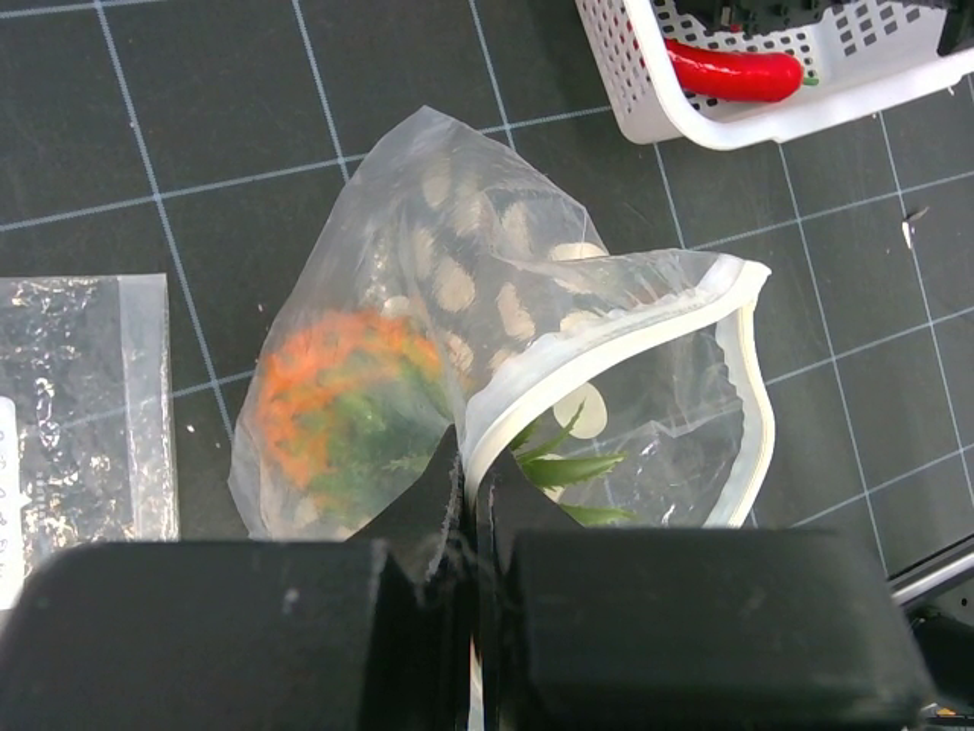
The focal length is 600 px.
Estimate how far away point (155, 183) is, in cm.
32.8
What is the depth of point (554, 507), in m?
0.093
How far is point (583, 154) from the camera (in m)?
0.398
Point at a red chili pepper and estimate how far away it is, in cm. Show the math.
Position in the image: (735, 76)
Endpoints: (729, 100), (735, 52)
Span in pixels = sqrt((735 - 729)^2 + (100 - 52)^2) = 48 px
Actual span: about 3.0 cm
Depth = focal length * actual span / span in pixels = 600 * 3.0 / 48 = 37.5 cm
